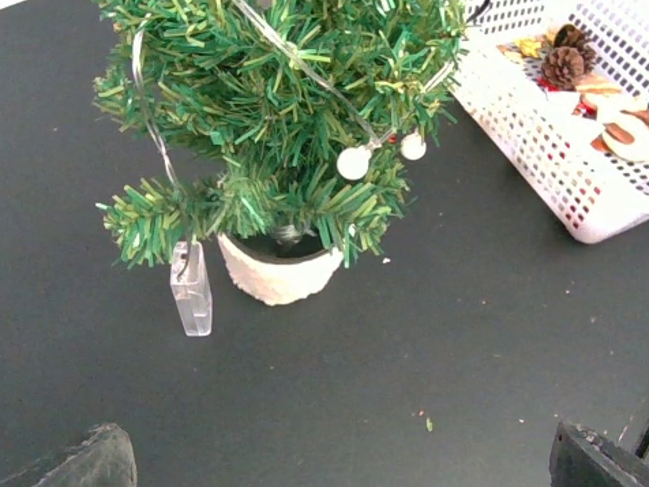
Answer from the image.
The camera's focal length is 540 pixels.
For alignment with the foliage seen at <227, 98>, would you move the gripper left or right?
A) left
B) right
A
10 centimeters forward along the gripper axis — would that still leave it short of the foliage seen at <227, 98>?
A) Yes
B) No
A
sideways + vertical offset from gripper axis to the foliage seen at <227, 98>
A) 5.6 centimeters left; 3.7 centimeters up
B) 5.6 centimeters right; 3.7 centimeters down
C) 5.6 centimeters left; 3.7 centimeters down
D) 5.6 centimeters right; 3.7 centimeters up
A
